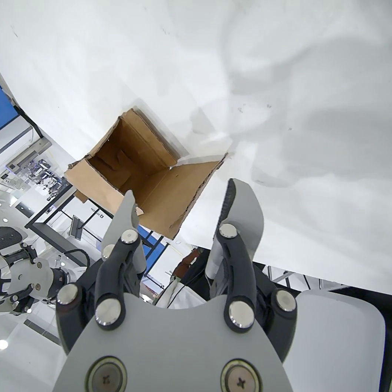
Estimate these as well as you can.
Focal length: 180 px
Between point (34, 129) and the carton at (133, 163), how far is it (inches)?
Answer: 194.3in.
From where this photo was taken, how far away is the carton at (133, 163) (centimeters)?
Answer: 22.0cm.
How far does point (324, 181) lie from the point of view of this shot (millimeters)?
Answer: 114mm.
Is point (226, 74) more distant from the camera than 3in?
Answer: Yes.
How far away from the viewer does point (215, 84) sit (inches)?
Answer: 4.0in.
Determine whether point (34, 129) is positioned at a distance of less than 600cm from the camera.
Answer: Yes.
